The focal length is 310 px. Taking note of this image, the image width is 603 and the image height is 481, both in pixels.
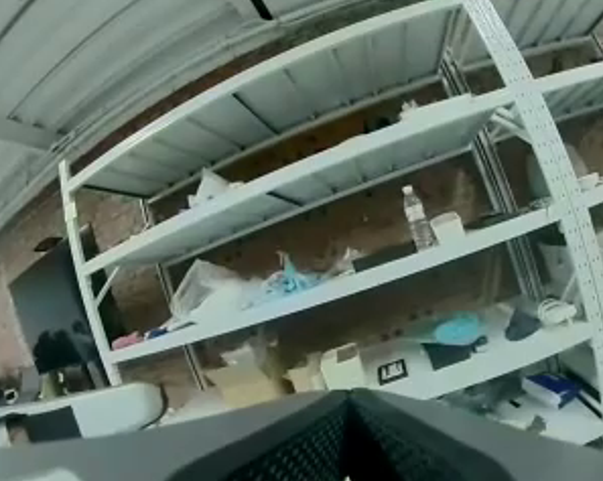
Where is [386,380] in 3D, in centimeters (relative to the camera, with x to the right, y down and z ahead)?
(29.1, 50.0, 100.3)

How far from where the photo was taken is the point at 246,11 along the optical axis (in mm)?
1608

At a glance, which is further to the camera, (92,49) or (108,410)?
(92,49)

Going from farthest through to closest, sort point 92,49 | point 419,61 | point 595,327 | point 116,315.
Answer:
point 92,49 > point 116,315 > point 419,61 > point 595,327

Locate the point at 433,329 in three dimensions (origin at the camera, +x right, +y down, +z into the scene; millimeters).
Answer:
(501, 348, 1086)

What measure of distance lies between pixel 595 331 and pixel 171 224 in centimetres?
155.1

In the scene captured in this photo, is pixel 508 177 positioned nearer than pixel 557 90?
No

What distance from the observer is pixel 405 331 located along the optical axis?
4.929ft

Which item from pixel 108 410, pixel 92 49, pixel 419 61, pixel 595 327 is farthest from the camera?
pixel 92 49

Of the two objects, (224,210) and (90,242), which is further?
(90,242)

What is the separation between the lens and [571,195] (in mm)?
742

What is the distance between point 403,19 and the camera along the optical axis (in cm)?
90.1

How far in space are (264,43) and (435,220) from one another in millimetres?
1568

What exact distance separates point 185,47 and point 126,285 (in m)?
1.67

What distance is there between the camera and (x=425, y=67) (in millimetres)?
1332

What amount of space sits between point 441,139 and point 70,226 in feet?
5.69

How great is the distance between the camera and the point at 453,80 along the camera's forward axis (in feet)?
4.46

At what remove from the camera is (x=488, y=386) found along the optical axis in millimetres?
1107

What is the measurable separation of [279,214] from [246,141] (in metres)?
0.44

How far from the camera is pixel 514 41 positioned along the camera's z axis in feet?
3.83

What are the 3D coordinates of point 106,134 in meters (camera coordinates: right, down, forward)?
(-1.504, -0.792, 2.150)

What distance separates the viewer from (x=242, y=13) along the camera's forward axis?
1617mm

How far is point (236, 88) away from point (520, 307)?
1515 millimetres
